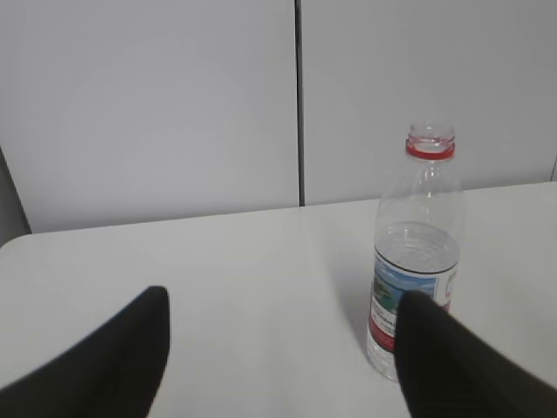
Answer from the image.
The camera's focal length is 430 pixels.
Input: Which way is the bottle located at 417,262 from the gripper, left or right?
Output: right
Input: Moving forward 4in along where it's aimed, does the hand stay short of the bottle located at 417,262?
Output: yes
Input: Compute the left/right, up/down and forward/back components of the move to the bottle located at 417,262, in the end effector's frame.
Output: right: 3.7in / down: 3.0in / forward: 6.5in
